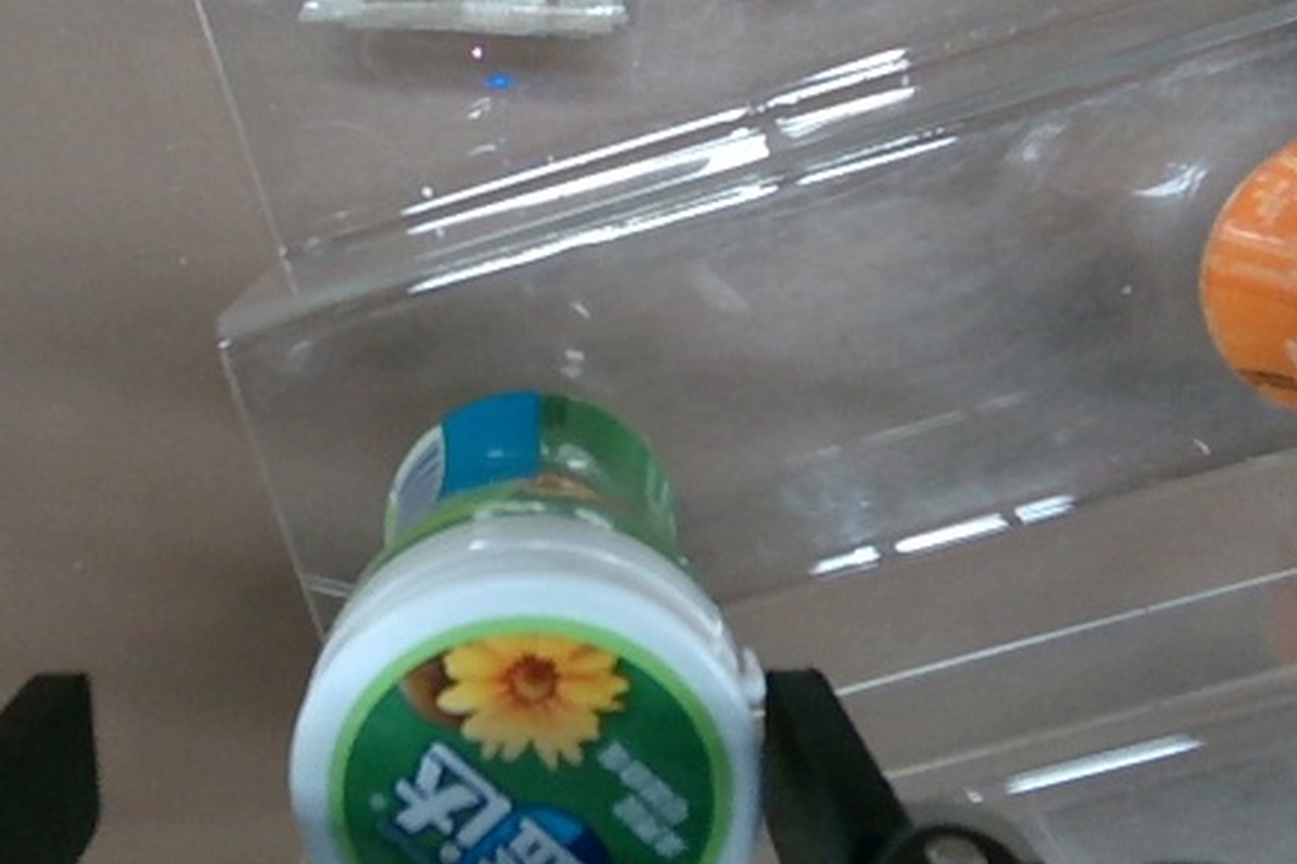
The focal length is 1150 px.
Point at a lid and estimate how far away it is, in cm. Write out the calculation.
Pixel: (529, 794)
Edge pixels: (292, 757), (758, 757)
Apparent size = 758 - 292 = 466 px
Actual size ≈ 5.3 cm
Depth = focal length * actual size / apparent size = 1150 * 5.3 / 466 = 13.1 cm
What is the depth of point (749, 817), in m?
0.130
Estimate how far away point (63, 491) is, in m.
0.305
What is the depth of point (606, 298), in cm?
27.8
